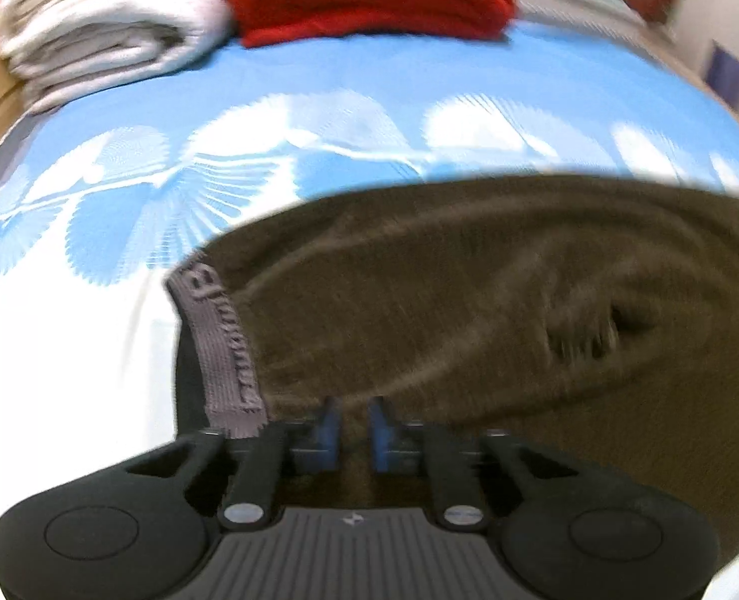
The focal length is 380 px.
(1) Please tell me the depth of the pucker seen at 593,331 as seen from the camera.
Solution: 9.9 inches
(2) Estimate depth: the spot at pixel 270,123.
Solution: 17.3 inches
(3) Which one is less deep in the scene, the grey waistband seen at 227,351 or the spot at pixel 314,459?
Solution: The spot at pixel 314,459
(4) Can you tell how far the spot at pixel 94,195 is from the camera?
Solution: 15.0 inches
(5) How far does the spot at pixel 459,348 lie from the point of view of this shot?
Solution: 9.8 inches
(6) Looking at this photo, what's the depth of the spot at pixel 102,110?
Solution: 20.8 inches
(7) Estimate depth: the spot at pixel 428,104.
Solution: 18.4 inches
